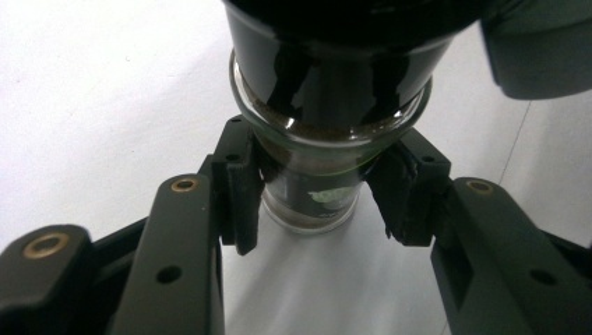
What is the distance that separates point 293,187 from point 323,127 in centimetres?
2.8

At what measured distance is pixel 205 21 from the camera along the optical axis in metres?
0.176

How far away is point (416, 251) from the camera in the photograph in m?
0.121

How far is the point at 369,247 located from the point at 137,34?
0.168 metres

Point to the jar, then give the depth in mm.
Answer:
(312, 189), 73 mm

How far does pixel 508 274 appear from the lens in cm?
4.1

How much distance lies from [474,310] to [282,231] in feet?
0.275

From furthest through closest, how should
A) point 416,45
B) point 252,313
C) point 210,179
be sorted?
point 252,313 → point 210,179 → point 416,45

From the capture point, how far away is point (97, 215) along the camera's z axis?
0.416 ft

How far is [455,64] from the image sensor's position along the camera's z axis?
0.540 feet

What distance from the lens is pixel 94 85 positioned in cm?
15.4

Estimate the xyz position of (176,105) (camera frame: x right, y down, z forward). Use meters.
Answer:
(-0.059, -0.031, 0.150)

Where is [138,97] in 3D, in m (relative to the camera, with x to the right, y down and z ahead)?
(-0.078, -0.035, 0.152)

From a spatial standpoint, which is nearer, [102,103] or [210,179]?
[210,179]

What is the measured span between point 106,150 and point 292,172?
112 mm

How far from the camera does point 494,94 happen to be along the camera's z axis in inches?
6.15

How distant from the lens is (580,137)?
0.479 feet

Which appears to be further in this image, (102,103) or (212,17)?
(212,17)
